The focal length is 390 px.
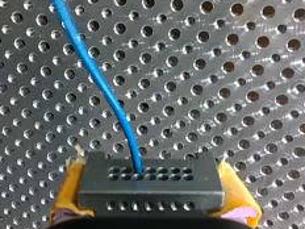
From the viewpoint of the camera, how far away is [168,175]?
11.7 cm

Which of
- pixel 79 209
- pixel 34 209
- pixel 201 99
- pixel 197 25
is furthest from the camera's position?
pixel 34 209

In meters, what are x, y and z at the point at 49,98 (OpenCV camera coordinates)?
(-0.085, -0.014, 0.326)

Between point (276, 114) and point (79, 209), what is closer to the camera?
point (79, 209)

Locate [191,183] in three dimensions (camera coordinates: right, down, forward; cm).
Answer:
(1.1, 2.0, 11.4)

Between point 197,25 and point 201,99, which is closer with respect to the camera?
point 197,25

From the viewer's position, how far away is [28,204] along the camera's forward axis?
0.377m

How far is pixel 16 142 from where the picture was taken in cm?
35.0

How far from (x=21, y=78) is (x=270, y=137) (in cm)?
20.1

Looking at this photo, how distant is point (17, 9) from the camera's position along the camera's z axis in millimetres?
296

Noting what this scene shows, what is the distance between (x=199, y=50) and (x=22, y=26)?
0.135 m

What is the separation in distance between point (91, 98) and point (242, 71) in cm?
11.9

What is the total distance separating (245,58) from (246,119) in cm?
4.8

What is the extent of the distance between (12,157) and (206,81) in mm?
190

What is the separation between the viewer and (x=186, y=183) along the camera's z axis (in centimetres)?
11.4

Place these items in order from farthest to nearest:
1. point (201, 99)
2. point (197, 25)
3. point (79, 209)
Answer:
1. point (201, 99)
2. point (197, 25)
3. point (79, 209)

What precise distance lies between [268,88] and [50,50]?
166 mm

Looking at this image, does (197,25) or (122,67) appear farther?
(122,67)

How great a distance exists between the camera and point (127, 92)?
30.7 cm

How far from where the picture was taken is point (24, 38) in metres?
0.305

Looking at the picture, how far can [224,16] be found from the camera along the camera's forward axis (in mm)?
270

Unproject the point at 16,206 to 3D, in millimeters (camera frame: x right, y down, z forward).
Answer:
(-133, 89, 384)

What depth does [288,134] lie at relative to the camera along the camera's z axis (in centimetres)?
29.6
